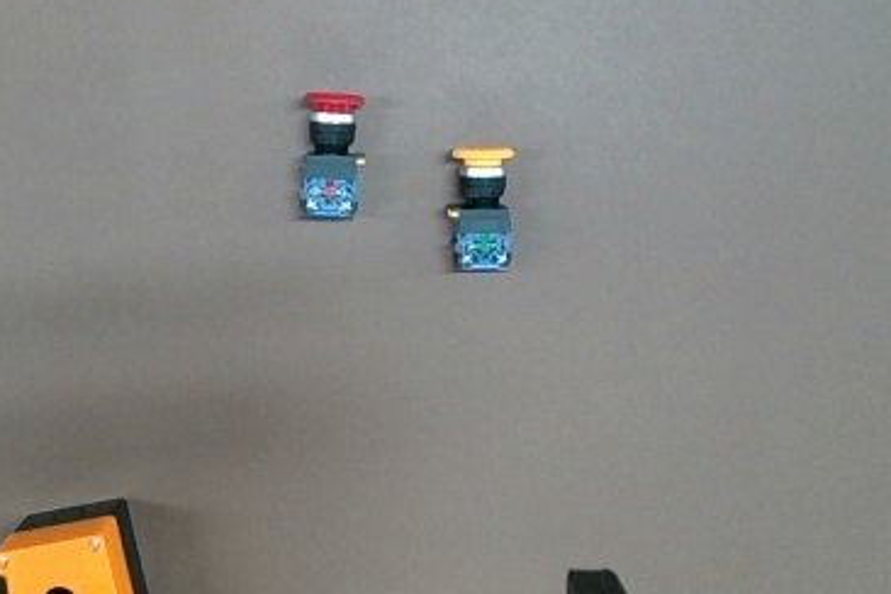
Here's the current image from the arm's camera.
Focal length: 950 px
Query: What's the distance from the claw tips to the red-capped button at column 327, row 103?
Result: 17.3 inches
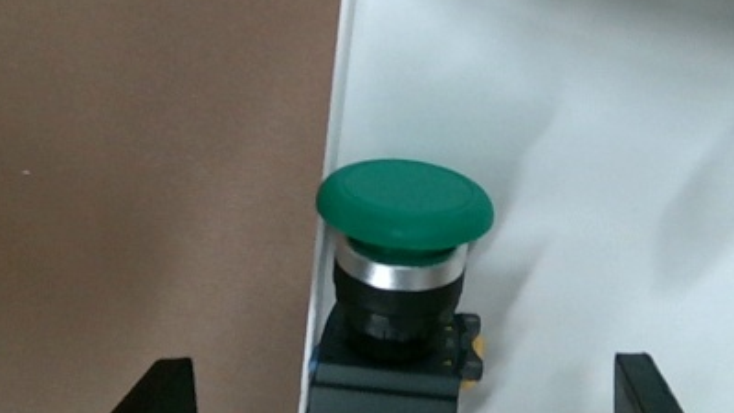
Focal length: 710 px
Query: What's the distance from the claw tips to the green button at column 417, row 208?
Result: 1.7 inches
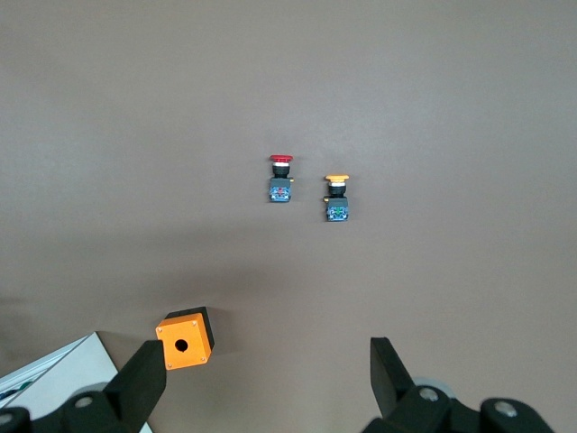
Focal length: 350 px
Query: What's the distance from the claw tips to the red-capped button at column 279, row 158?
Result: 17.3 inches
